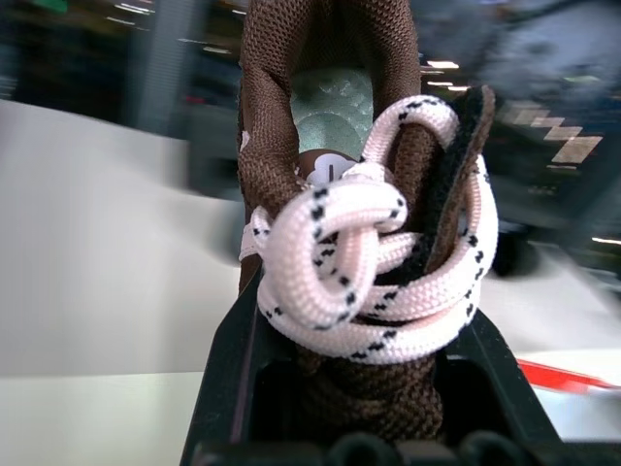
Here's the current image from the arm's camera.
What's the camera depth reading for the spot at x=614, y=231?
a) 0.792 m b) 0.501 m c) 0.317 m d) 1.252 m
a
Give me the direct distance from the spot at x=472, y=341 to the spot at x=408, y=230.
0.022 m
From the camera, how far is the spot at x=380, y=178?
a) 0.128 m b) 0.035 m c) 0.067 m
c
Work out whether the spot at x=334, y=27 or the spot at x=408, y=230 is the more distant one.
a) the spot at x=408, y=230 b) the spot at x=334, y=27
b
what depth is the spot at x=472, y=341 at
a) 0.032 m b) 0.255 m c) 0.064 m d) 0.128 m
c
